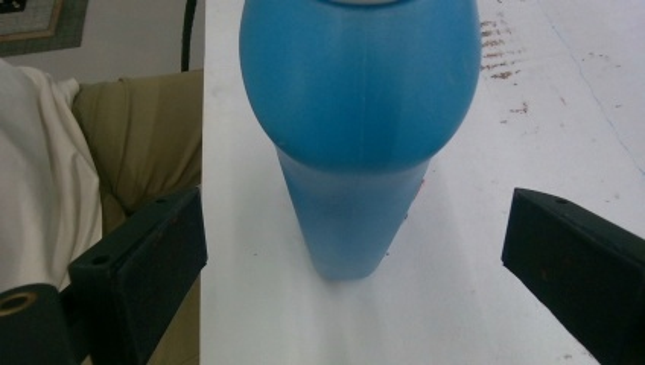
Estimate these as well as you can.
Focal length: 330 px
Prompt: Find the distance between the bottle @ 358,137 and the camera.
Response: 6.3 centimeters

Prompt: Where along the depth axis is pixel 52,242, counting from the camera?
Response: 29.5 centimeters

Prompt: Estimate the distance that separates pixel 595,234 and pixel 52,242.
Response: 37.8 centimeters

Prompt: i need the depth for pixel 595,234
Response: 6.9 centimeters

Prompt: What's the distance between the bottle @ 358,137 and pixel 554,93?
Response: 26.4 centimeters

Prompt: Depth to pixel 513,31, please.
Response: 28.1 centimeters

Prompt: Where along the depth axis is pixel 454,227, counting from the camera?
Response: 21.5 centimeters

